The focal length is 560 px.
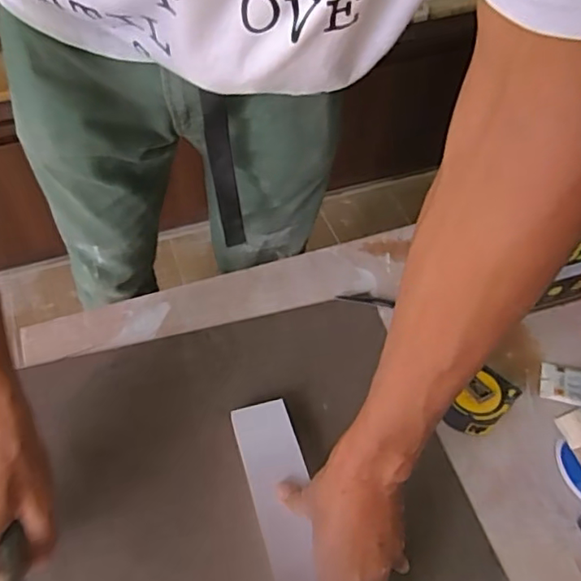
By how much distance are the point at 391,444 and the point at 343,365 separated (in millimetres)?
240

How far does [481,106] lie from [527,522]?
409mm

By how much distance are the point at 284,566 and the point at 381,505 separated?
0.128m

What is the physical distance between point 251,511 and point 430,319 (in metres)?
0.294

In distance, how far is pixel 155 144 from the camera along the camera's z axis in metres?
0.554

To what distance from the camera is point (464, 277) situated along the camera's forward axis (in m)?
0.268

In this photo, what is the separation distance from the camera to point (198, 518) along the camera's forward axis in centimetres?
49.3

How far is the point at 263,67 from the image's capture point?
0.259 metres

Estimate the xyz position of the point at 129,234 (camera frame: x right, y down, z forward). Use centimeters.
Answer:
(-20.1, -6.8, 68.1)

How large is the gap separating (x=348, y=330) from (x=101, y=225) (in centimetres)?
31.1

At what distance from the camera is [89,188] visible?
59.4 centimetres

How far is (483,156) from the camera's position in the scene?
24.7cm

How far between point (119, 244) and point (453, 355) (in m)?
0.501

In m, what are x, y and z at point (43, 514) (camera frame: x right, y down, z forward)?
(-0.187, 0.170, 0.402)

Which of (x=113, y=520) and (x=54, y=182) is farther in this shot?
(x=54, y=182)

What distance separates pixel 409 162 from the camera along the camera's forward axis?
130.8 centimetres

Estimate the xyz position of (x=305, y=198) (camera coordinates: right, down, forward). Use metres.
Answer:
(0.015, -0.103, 0.645)

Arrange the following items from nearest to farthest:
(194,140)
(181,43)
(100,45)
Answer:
(181,43), (100,45), (194,140)

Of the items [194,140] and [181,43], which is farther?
[194,140]

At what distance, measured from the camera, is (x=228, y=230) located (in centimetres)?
60.0

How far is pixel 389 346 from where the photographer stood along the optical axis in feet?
1.073

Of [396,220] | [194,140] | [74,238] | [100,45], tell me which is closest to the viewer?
[100,45]
